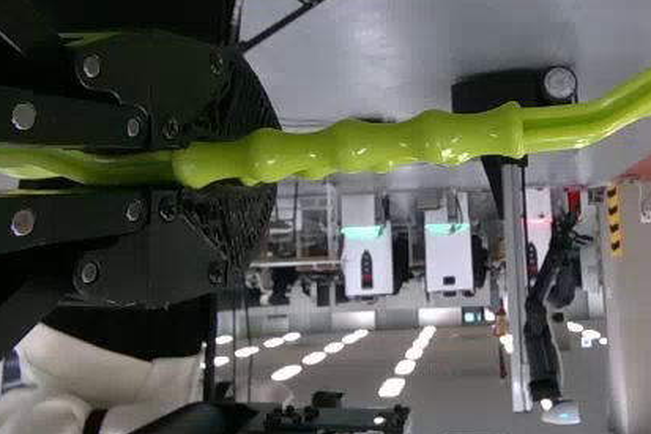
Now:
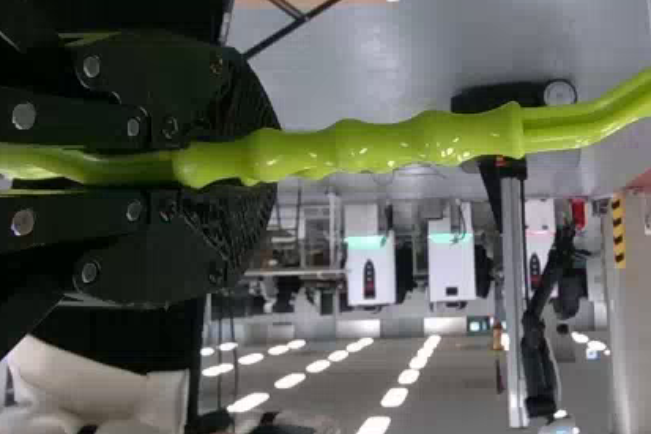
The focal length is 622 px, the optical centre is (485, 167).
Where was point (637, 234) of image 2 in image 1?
[633, 222]
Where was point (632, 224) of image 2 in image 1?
[628, 212]
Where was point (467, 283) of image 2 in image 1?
[464, 272]
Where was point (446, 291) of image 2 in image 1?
[444, 280]
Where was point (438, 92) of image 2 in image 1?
[439, 80]
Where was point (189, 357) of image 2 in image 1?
[207, 339]
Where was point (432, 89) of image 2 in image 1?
[433, 76]
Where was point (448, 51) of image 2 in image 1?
[450, 38]
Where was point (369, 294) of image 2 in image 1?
[367, 284]
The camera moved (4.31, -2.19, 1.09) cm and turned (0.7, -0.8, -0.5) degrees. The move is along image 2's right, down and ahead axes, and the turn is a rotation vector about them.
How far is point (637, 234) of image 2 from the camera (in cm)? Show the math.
Same point in image 1: (633, 222)
Lens distortion: small
Without the rotation = (633, 222) rotated by (-0.7, 0.8, 0.5) degrees = (642, 231)
Disparity in x = 642 - 637 = 5 px, too small to triangulate
Depth ≈ 594.8 cm
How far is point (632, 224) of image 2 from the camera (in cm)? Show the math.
Same point in image 1: (628, 212)
Lens distortion: small
Without the rotation = (628, 212) rotated by (-0.7, 0.8, 0.5) degrees = (637, 221)
Disparity in x = 637 - 632 = 5 px, too small to triangulate
Depth ≈ 595.1 cm
